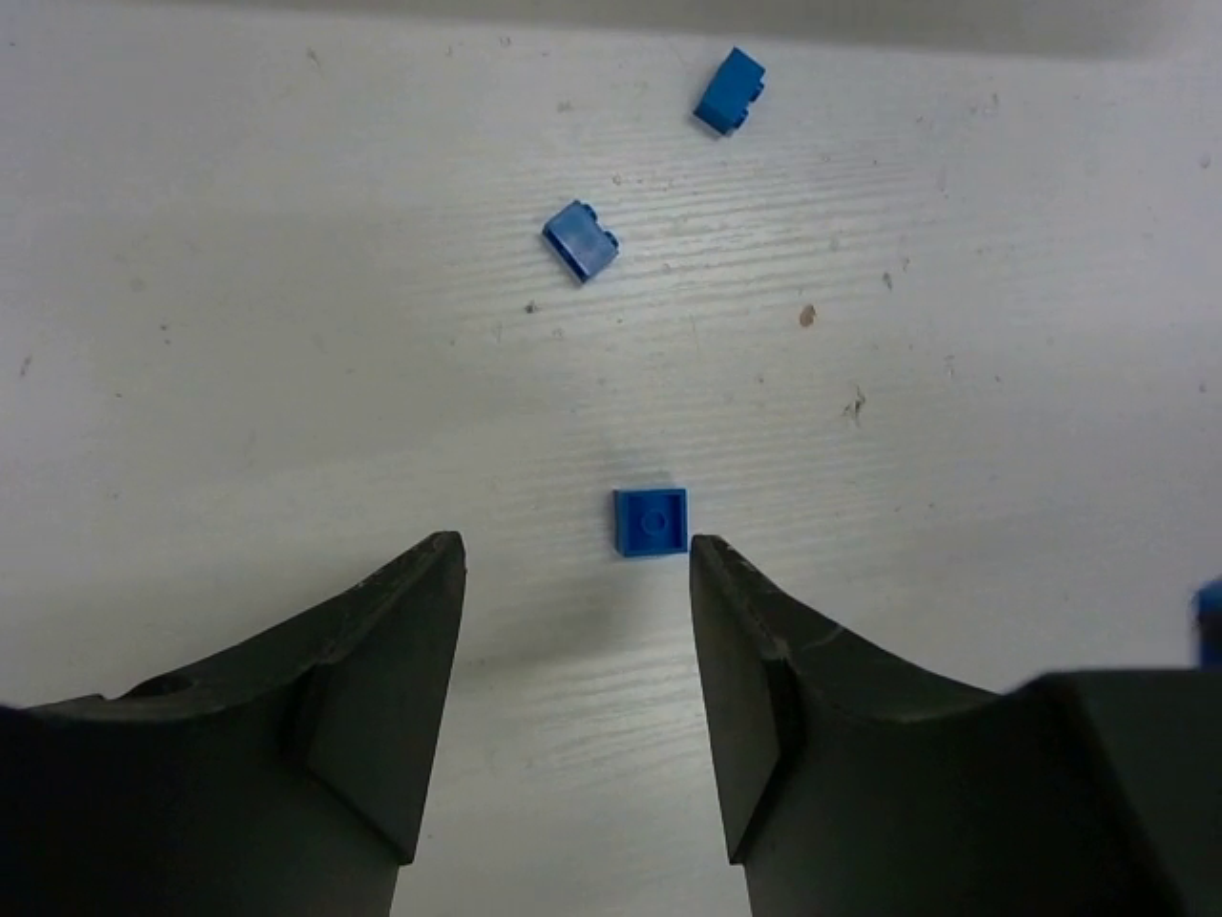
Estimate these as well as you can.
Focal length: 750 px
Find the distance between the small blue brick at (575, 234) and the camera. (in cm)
Looks like 17.3 centimeters.

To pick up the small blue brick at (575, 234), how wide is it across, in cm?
It's about 1.2 centimeters across.

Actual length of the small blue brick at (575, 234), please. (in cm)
It comes to about 1.6 centimeters.

